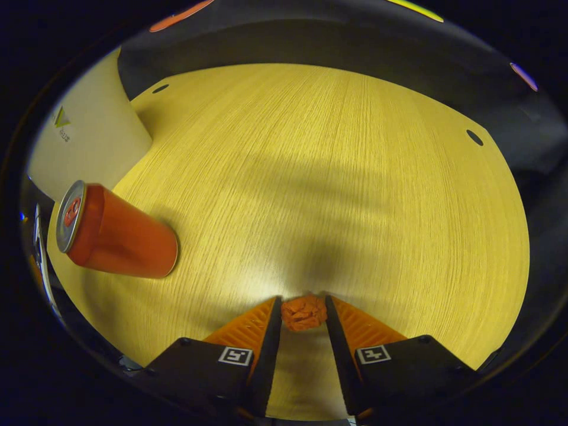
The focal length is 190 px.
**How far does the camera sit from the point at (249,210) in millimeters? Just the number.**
165

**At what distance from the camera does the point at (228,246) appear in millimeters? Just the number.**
154

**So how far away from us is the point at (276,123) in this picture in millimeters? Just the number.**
206

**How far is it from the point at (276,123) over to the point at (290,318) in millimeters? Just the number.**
226

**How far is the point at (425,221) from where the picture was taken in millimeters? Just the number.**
152

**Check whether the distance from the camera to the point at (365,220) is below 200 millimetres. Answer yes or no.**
Yes

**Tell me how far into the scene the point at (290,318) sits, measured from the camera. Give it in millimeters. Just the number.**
117

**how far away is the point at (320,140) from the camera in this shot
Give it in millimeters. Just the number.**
193

